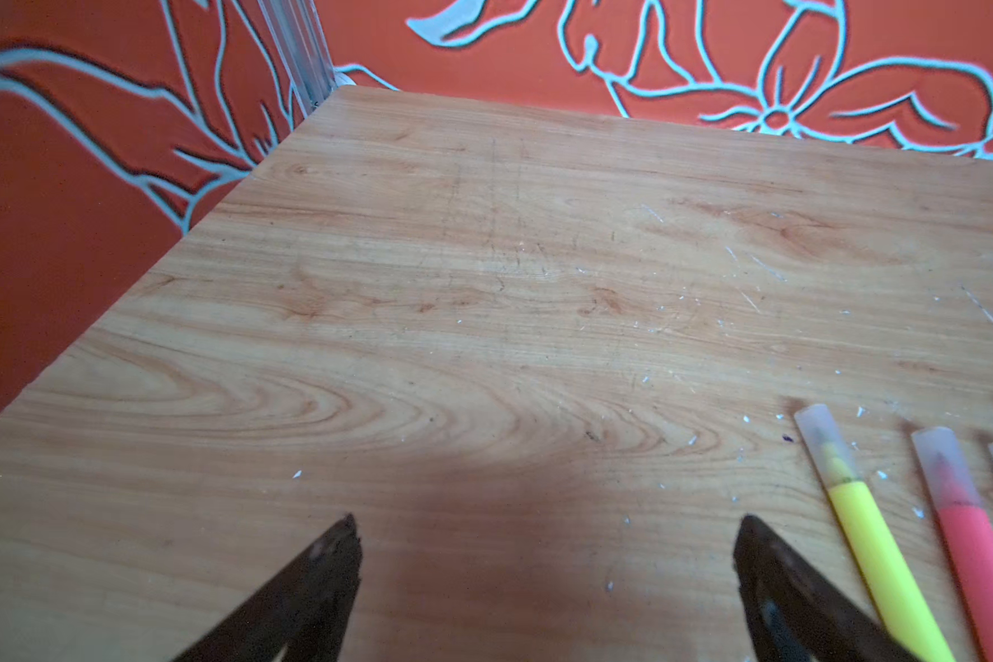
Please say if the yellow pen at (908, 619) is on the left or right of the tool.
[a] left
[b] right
b
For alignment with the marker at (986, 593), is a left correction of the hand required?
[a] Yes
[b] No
b
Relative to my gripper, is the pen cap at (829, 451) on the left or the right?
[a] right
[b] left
a
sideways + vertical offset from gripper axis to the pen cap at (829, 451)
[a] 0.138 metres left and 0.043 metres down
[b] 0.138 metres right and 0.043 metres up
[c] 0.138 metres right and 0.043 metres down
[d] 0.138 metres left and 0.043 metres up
c
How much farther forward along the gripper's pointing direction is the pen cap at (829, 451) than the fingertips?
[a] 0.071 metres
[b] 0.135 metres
a
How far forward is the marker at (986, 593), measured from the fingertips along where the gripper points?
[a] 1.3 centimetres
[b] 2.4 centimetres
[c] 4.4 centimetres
b
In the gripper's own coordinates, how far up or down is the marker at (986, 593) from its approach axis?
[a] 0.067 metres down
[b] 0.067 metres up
a
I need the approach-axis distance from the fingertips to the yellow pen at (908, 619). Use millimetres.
16 millimetres
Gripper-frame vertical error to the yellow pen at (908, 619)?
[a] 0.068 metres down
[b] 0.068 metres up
a
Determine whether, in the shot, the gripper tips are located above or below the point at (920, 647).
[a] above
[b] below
a
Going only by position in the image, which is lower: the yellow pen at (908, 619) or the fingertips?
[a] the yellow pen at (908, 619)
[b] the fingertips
a
